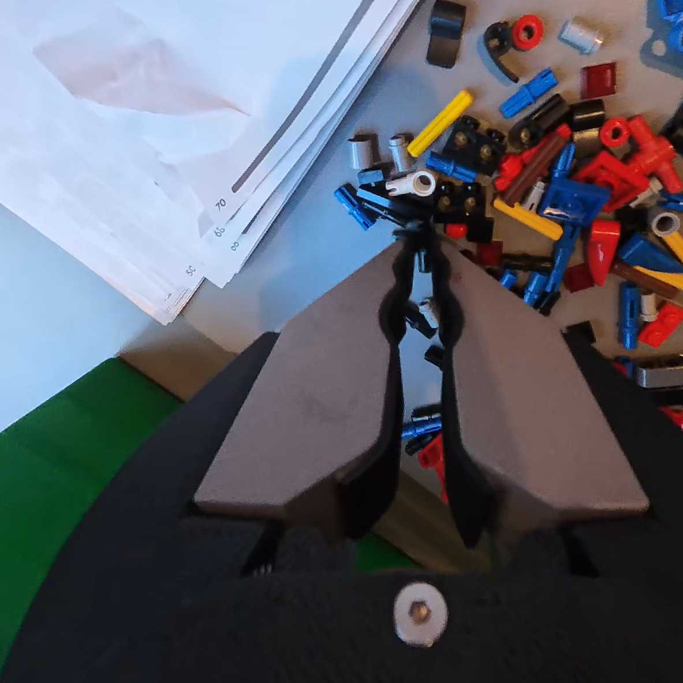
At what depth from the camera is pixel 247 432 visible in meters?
0.081

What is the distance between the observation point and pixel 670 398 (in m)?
0.148

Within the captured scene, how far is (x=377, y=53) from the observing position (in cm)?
10.8

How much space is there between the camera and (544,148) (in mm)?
115

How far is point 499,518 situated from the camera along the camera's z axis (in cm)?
7.0

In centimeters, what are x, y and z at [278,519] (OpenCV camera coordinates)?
(-0.7, 2.4, 6.9)

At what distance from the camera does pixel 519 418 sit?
0.075 meters

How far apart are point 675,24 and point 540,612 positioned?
0.403 ft

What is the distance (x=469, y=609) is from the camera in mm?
52

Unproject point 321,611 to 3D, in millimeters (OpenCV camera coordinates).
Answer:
(-1, 29, 55)

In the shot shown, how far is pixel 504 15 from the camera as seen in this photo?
0.350ft

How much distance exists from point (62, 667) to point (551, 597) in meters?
0.052

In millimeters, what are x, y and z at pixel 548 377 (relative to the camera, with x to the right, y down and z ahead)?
(39, 6, 81)

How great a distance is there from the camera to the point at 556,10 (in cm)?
10.2
